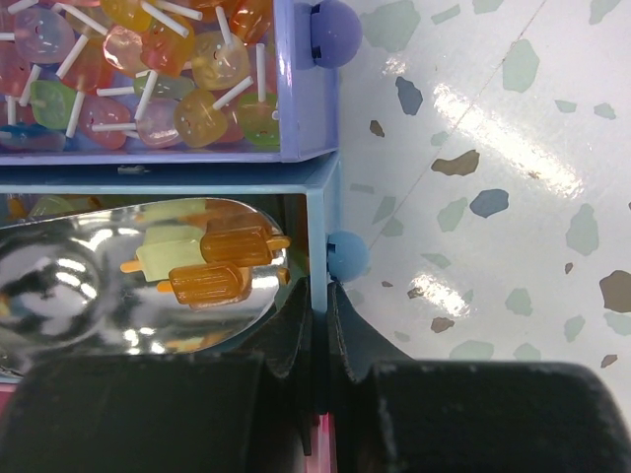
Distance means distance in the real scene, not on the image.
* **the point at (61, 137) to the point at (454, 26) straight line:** 16.0 centimetres.
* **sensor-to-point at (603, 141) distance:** 15.1 centimetres.
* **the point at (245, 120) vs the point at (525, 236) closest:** The point at (245, 120).
